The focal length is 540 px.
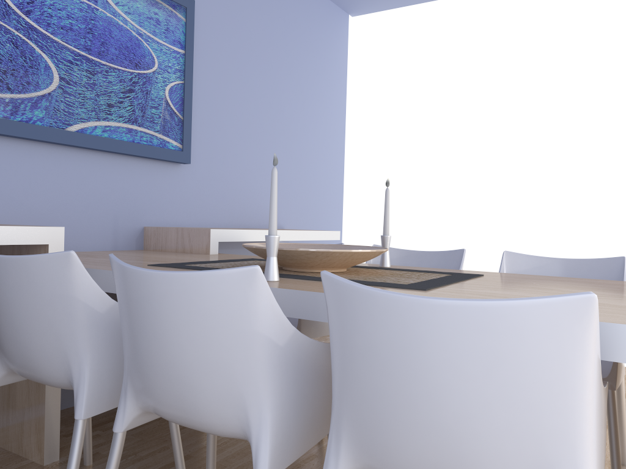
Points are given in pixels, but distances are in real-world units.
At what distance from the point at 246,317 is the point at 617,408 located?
165 centimetres

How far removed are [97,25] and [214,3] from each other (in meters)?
0.95

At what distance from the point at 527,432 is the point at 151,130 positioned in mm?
2422

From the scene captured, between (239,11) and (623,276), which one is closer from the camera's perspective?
(623,276)

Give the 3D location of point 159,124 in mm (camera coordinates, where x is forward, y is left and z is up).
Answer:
(2806, 796, 568)

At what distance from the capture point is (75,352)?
54.4 inches

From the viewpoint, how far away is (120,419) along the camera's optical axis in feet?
4.23

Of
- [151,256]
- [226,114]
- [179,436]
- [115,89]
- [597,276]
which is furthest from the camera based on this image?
[226,114]

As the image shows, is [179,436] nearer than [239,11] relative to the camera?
Yes

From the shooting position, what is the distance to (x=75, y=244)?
2.49m

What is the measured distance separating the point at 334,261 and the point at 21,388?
4.13ft

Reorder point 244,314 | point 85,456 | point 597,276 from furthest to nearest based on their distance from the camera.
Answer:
point 597,276 > point 85,456 > point 244,314

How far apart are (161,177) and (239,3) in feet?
4.28

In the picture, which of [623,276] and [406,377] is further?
[623,276]

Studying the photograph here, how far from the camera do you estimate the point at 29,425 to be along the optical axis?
195 centimetres

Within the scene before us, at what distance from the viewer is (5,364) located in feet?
5.14

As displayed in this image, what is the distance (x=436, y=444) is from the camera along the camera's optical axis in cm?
84

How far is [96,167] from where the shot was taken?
2.57 metres

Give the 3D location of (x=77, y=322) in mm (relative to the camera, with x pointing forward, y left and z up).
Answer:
(1373, 597, -224)

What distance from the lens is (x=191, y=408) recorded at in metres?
1.14

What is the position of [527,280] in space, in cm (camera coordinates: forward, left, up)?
(171, -68, -15)

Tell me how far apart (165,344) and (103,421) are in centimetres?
147

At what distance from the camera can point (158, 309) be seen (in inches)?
43.8
